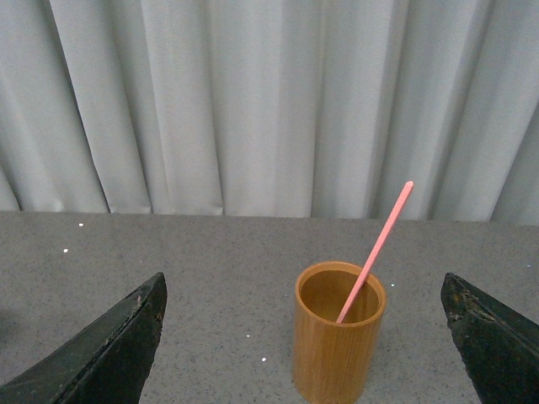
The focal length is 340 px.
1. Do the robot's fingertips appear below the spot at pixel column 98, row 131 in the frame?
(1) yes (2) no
1
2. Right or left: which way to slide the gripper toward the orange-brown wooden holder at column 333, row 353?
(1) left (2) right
2
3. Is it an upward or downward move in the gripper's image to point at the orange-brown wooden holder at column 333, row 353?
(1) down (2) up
1
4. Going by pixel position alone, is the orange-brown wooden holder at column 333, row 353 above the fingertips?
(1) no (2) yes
1
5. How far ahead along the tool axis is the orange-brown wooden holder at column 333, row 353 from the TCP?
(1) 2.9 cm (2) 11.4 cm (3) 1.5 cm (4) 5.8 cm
2
